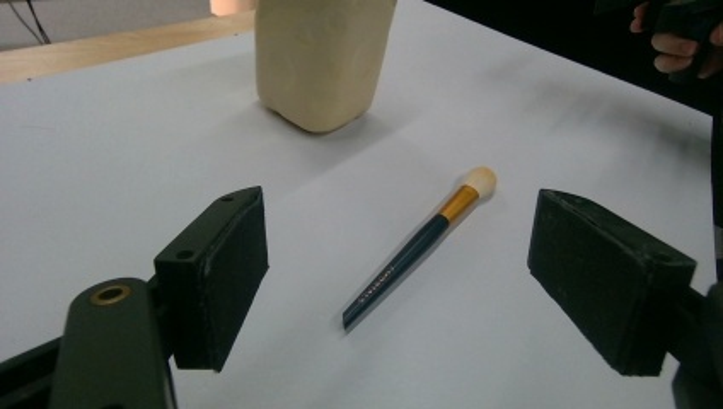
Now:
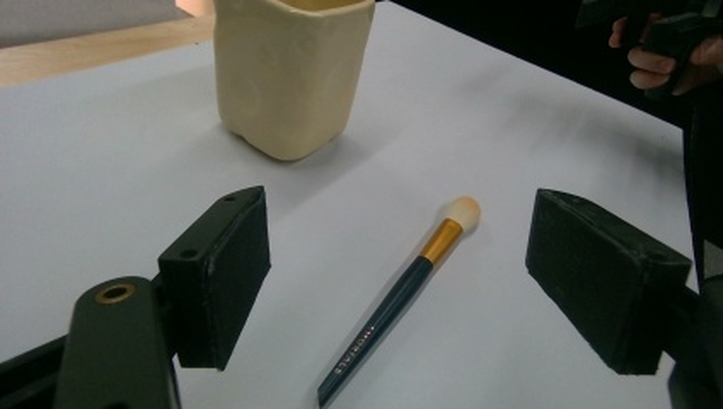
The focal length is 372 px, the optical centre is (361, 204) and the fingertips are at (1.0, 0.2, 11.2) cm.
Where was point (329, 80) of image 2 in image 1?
[357, 57]
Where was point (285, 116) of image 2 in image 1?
[317, 90]
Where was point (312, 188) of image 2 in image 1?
[339, 157]
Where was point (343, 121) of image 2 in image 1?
[369, 99]
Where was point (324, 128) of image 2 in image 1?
[351, 104]
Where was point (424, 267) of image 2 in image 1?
[441, 223]
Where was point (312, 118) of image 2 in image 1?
[341, 92]
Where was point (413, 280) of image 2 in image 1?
[431, 233]
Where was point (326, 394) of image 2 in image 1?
[350, 318]
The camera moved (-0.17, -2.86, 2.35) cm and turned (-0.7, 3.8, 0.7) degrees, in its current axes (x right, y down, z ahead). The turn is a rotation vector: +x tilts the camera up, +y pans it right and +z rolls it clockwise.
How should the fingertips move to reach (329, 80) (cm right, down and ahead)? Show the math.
Match in image 1: (357, 57)
Lens distortion: small
With the camera's turn undone = (357, 57) rotated by (0.7, -3.8, -0.7) degrees = (330, 51)
Shift in y = 51 − 80 = -29 px
Pixels from centre = 51 − 204 = -153 px
Depth = (focal length × move down − pixels from centre × move ahead) ÷ shift = (372 × (-2.86) − (-153) × 2.35) ÷ (-29) = (-1063.92 − (-359.55)) ÷ (-29) = -704.37 ÷ (-29) = 24.3 cm
Right of the camera = (x − centre x) × depth ÷ focal length = (329 − 361) × 24.3 ÷ 372 = -2.1 cm
Down from the camera = (y − centre y) × depth ÷ focal length = (80 − 204) × 24.3 ÷ 372 = -8.1 cm
Offset = (right, down, depth) − fingertips = (-2.1, -8.1, 24.3) − (1.0, 0.2, 11.2) = (-3.1, -8.3, 13.1) cm
Would closing now pinch that exact spot? no
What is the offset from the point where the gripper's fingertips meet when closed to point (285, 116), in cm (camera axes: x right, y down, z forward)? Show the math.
Match in image 1: (317, 90)
Lens distortion: small
With the camera's turn undone = (317, 90) rotated by (0.7, -3.8, -0.7) degrees = (290, 85)
Shift in y = 85 − 116 = -31 px
Pixels from centre = 85 − 204 = -119 px
Depth = (focal length × move down − pixels from centre × move ahead) ÷ shift = (372 × (-2.86) − (-119) × 2.35) ÷ (-31) = (-1063.92 − (-279.65)) ÷ (-31) = -784.27 ÷ (-31) = 25.3 cm
Right of the camera = (x − centre x) × depth ÷ focal length = (285 − 361) × 25.3 ÷ 372 = -5.2 cm
Down from the camera = (y − centre y) × depth ÷ focal length = (116 − 204) × 25.3 ÷ 372 = -6.0 cm
Offset = (right, down, depth) − fingertips = (-5.2, -6.0, 25.3) − (1.0, 0.2, 11.2) = (-6.2, -6.2, 14.1) cm
Would closing now pinch that exact spot? no
